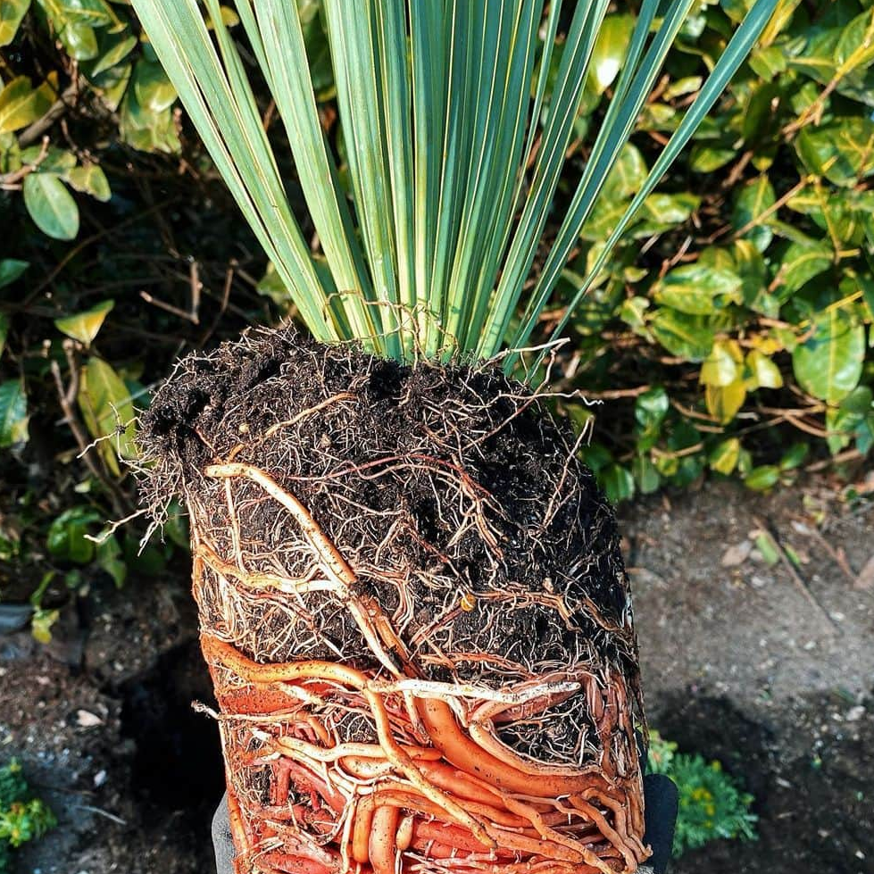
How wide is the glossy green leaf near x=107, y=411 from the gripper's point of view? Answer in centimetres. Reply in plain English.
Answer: 3.6 centimeters
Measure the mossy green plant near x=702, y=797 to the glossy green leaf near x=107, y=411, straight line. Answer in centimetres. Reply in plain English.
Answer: Around 55.0 centimeters.
